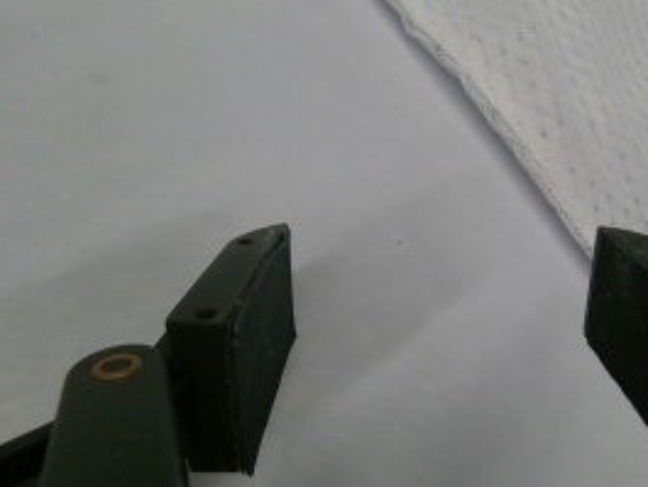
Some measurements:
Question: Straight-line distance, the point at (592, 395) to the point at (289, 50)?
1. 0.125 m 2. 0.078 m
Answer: 1. 0.125 m

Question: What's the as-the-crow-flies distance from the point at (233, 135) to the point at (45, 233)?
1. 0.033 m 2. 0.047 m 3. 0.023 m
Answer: 2. 0.047 m

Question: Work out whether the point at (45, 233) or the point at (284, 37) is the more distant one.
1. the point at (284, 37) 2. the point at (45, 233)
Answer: 1. the point at (284, 37)

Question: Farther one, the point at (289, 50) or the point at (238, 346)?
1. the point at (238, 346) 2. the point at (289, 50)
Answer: 2. the point at (289, 50)

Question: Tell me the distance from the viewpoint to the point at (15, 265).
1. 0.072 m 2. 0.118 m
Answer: 2. 0.118 m

